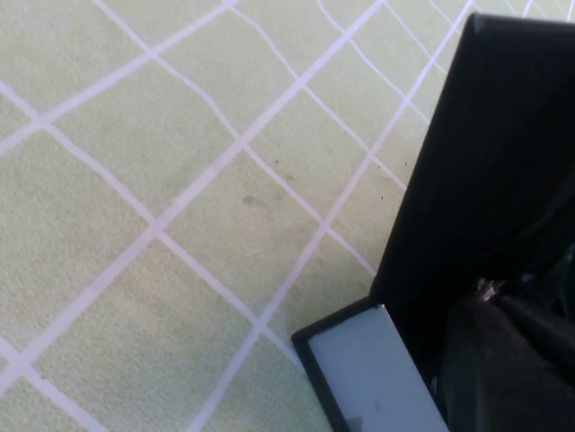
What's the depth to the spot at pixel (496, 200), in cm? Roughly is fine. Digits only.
14
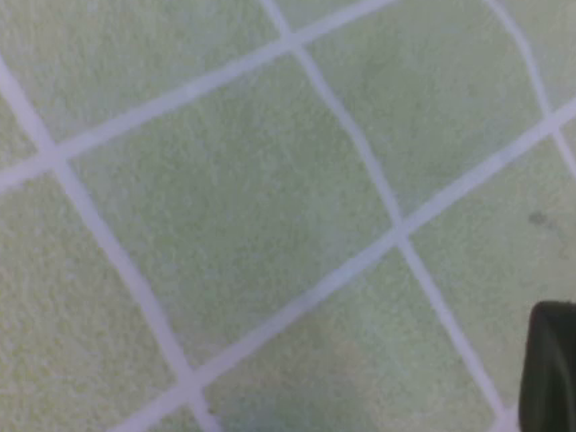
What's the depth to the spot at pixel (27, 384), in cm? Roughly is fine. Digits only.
11
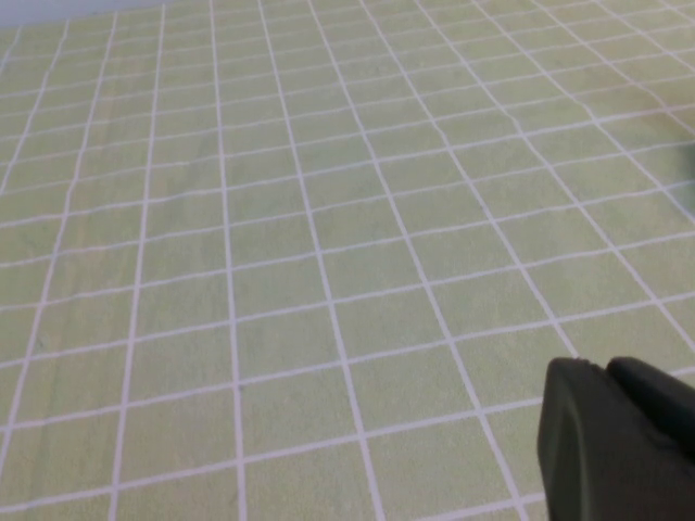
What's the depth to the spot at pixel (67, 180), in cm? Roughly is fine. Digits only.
46
